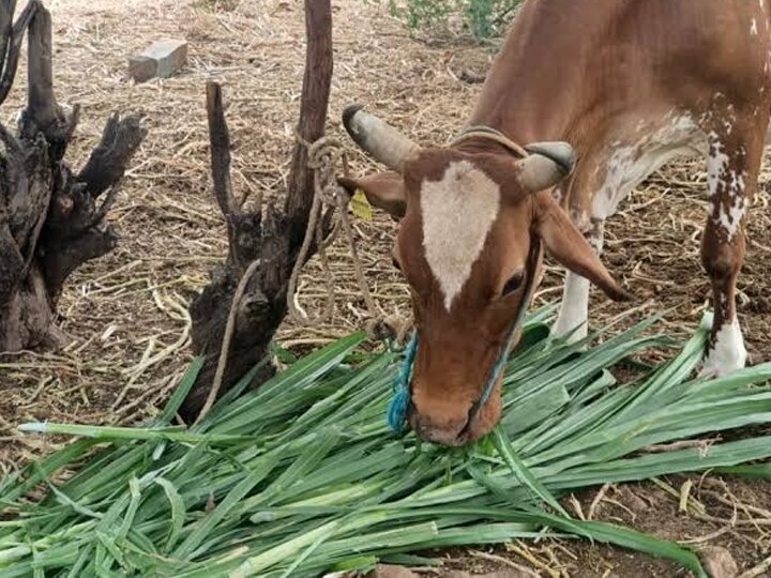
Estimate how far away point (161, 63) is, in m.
7.148
